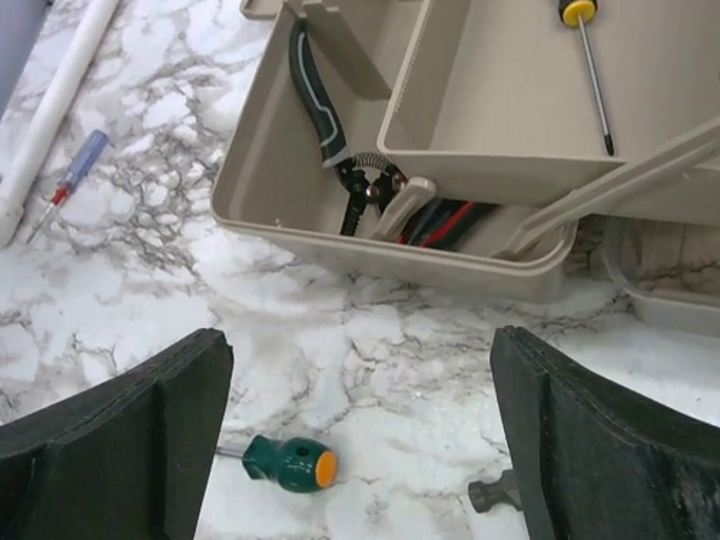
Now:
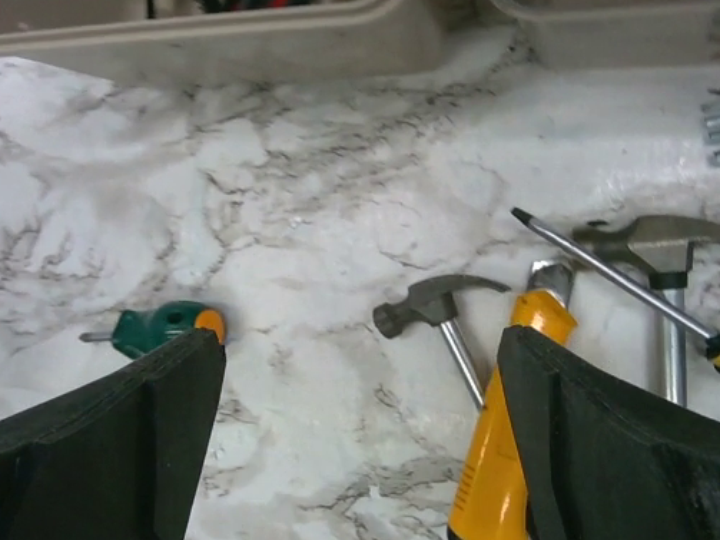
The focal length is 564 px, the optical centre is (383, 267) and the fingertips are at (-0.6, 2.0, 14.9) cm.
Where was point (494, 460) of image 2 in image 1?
out of view
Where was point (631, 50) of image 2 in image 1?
[711, 326]
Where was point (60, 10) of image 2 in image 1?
[286, 208]
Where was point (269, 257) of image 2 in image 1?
[386, 419]
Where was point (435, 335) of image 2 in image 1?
[517, 520]
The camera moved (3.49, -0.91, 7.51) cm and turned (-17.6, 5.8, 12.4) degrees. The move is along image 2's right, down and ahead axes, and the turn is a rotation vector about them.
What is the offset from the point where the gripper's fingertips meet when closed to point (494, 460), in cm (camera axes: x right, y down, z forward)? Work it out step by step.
Same point in image 1: out of view, so can't triangulate
Estimated depth ≈ 23.9 cm
Right of the camera = (x − centre x) × depth ÷ focal length = (494 − 383) × 23.9 ÷ 564 = 4.7 cm
Down from the camera = (y − centre y) × depth ÷ focal length = (460 − 267) × 23.9 ÷ 564 = 8.2 cm
From the fingertips = (right, down, depth) − fingertips = (4.7, 8.2, 23.9) − (-0.6, 2.0, 14.9) = (5.3, 6.2, 9.0) cm
Would closing now pinch that exact spot? no
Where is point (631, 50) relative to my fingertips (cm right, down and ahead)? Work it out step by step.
Same point in image 1: (711, 326)
Lens distortion: small
Corrected for the turn = (711, 326) rotated by (17.6, -5.8, -12.4) degrees = (634, 88)
Parallax in y = 88 − 50 = 38 px
Pixels from centre = 88 − 267 = -179 px
Depth = (focal length × move down − pixels from centre × move ahead) ÷ parallax = (564 × (-0.91) − (-179) × 7.51) ÷ 38 = (-513.24 − (-1344.29)) ÷ 38 = 831.05 ÷ 38 = 21.9 cm
Right of the camera ≈ 9.7 cm
Down from the camera ≈ -8.5 cm
From the fingertips = (right, down, depth) − fingertips = (9.7, -8.5, 21.9) − (-0.6, 2.0, 14.9) = (10.3, -10.5, 7.0) cm
Would closing now pinch that exact spot? no
